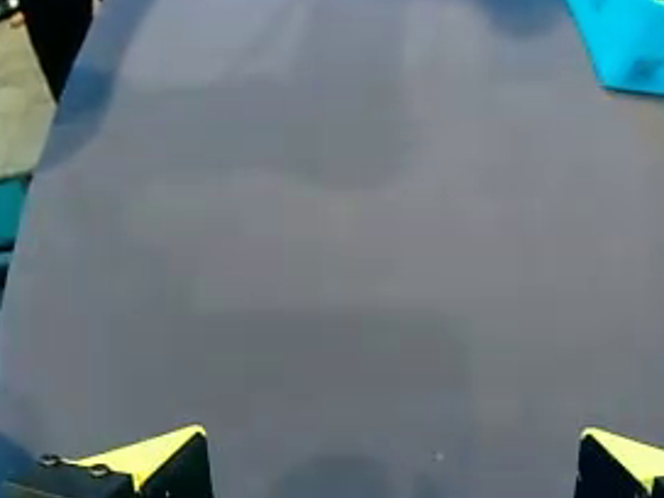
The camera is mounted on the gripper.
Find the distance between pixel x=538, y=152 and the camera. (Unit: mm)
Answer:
482mm
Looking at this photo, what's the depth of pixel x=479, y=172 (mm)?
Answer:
473mm
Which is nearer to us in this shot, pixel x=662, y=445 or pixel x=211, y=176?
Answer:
pixel x=662, y=445
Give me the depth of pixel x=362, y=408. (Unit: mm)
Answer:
385mm
